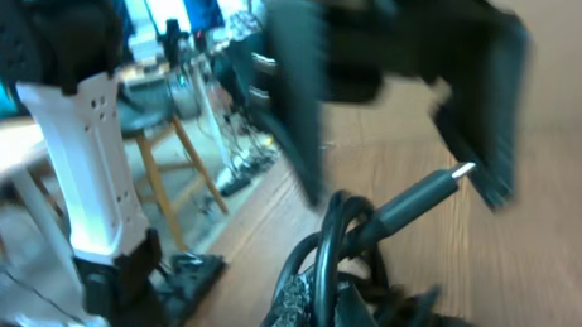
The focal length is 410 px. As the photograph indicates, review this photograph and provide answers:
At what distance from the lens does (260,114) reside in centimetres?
19.0

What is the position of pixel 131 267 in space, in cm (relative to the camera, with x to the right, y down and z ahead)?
(-17.2, 11.3, 47.1)

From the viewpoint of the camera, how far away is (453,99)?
204mm

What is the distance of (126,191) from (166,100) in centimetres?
169.5

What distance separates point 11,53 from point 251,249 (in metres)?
0.443

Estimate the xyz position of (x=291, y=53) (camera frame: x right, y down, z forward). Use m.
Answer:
(0.000, -0.041, 0.152)

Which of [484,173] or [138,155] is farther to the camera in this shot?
[138,155]

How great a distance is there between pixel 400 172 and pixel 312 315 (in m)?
0.743

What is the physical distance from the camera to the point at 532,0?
0.703 meters

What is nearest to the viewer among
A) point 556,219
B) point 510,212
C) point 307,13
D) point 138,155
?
point 307,13

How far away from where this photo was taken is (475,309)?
1.544 ft

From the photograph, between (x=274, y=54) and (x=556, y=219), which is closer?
(x=274, y=54)

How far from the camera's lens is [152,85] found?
2223 mm

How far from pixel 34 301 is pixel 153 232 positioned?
6.969 feet

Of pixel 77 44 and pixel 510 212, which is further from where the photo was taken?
pixel 510 212

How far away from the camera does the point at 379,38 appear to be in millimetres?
184

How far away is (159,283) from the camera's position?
2.029 ft

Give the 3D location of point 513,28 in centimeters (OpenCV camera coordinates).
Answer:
(10.2, -6.2, 17.7)

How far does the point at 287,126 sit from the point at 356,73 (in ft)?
0.175

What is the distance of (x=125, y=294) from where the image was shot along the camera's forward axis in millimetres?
475

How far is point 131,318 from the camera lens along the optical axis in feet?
1.655

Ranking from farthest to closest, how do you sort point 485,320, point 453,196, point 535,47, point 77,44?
point 535,47 > point 453,196 > point 485,320 > point 77,44
